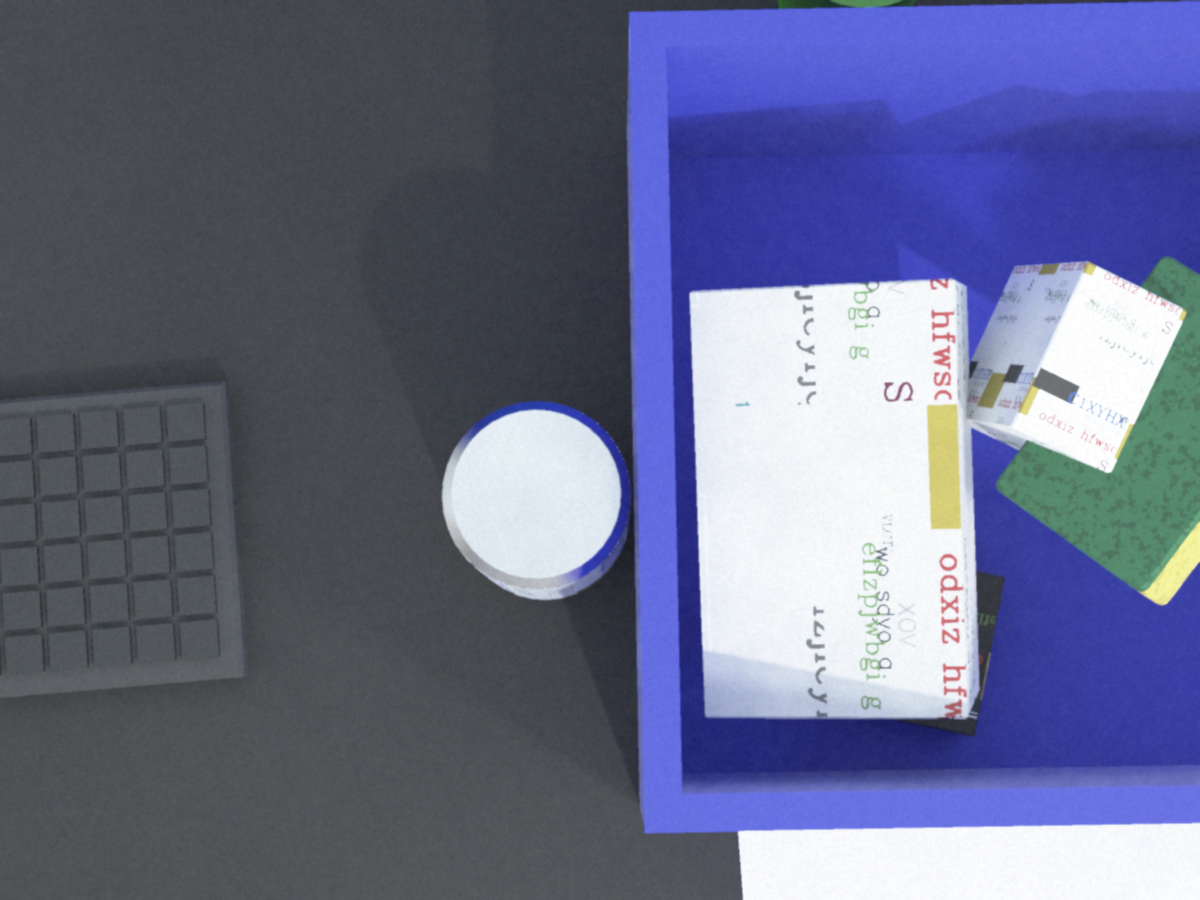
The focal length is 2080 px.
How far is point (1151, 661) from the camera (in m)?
0.91
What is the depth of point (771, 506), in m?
0.79
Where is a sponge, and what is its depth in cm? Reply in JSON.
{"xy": [1146, 475], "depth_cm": 75.3}
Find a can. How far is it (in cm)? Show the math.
Position in the image: (538, 499)
Endpoints: (529, 597), (543, 402)
Size in pixels = √((543 − 529)² + (597 − 402)²) = 196 px
Physical size ≈ 7.8 cm
Depth = focal length × physical size ÷ size in pixels = 2080 × 7.8 ÷ 196 = 82.8 cm
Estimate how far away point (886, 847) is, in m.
0.90
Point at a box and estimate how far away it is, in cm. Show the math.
Position in the image: (835, 501)
Endpoints: (828, 285), (842, 717)
Size in pixels = √((842 − 828)² + (717 − 285)²) = 432 px
Physical size ≈ 16.2 cm
Depth = focal length × physical size ÷ size in pixels = 2080 × 16.2 ÷ 432 = 78.0 cm
